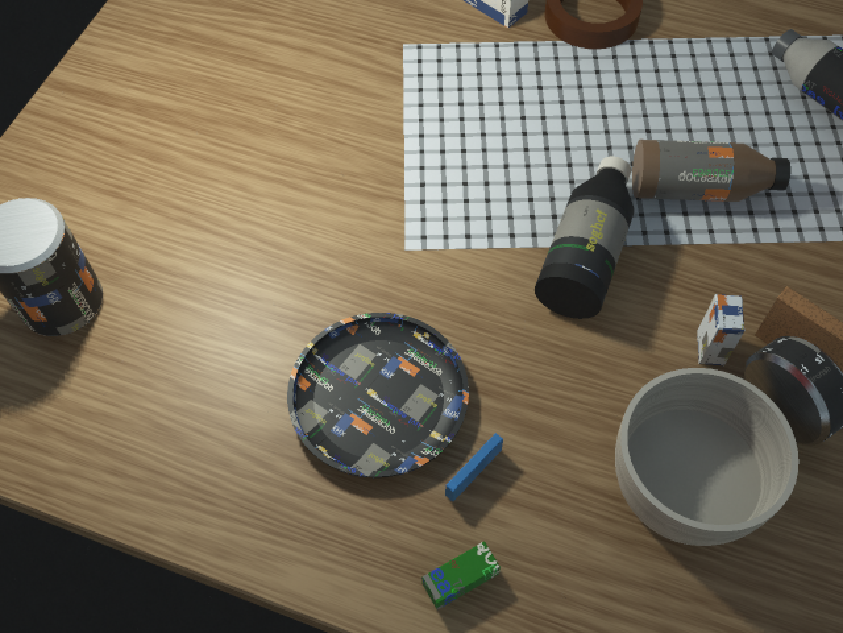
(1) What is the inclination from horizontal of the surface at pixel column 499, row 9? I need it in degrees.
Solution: ~90°
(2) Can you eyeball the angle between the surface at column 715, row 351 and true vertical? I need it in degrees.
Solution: ~0°
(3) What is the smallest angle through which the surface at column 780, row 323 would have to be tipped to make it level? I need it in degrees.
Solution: ~90°
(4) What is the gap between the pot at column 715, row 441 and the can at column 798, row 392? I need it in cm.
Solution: ~1.7 cm
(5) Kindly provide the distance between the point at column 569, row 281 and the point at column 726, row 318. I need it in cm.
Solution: ~12.9 cm
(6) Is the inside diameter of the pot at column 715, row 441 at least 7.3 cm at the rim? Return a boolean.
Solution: True
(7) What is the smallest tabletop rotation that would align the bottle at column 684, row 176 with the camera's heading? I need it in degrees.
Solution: ~86°
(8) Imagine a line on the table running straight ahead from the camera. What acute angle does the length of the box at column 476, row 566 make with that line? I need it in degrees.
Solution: ~61°
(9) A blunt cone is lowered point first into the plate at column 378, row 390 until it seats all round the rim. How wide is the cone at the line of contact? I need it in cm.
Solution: ~14.2 cm
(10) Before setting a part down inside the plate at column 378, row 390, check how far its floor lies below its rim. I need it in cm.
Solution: ~1.4 cm
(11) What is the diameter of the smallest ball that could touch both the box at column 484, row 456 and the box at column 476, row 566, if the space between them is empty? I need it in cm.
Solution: ~4.4 cm
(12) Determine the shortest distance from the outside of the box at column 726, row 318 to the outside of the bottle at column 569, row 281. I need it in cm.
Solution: ~8.4 cm
